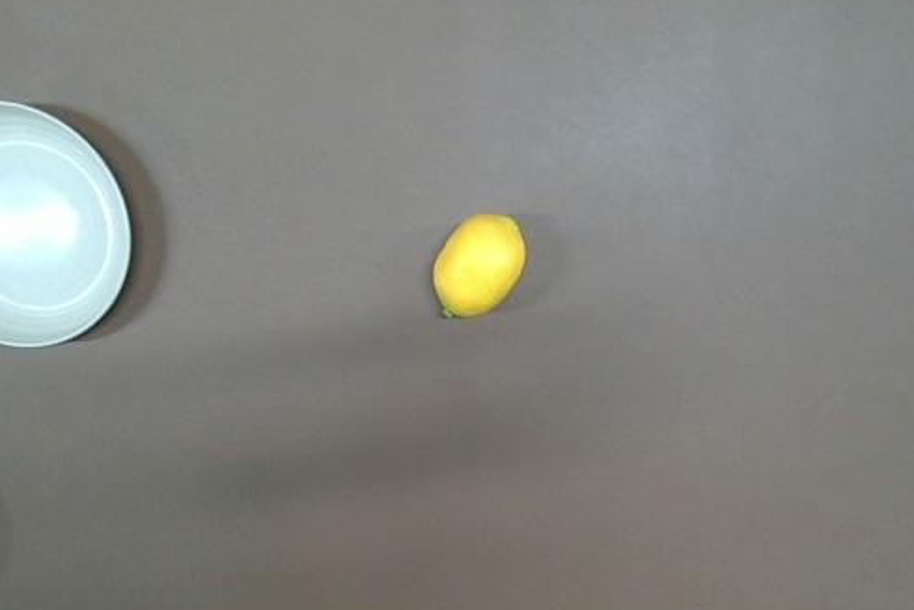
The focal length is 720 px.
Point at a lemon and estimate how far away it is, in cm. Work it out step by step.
Pixel: (482, 256)
Opposite edges: (442, 301), (517, 226)
Size in pixels = √((517 − 442)² + (301 − 226)²) = 106 px
Actual size ≈ 8.2 cm
Depth = focal length × actual size / size in pixels = 720 × 8.2 / 106 = 55.7 cm
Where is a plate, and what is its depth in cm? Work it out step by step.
Pixel: (17, 215)
Opposite edges: (19, 105), (19, 346)
Size in pixels = 346 − 105 = 241 px
Actual size ≈ 20.0 cm
Depth = focal length × actual size / size in pixels = 720 × 20.0 / 241 = 59.8 cm
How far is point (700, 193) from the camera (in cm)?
58.8
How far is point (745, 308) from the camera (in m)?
0.607
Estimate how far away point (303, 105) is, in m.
0.585
